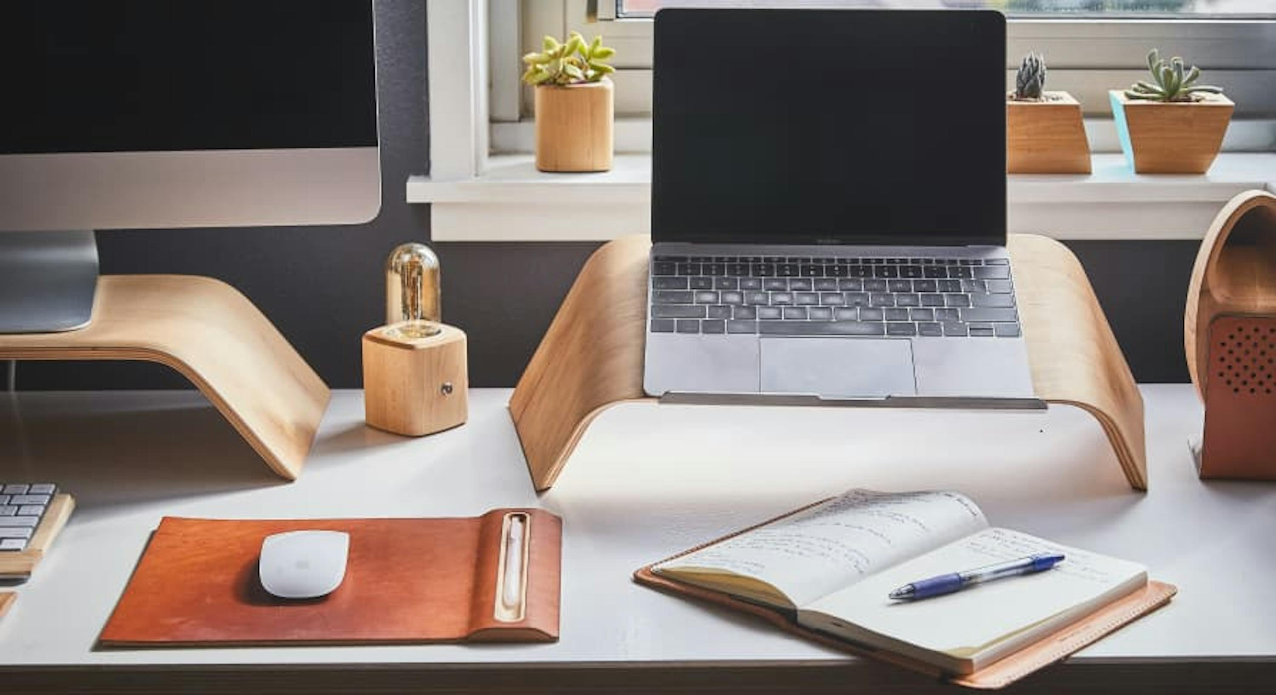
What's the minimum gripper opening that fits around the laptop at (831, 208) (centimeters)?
27.5 cm
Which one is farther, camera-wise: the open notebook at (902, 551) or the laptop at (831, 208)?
The laptop
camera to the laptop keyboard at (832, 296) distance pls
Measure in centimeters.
174.3 cm
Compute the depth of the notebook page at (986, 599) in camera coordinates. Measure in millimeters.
1477 mm
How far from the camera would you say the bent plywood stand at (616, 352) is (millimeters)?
1701 mm
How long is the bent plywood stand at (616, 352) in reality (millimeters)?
432 mm
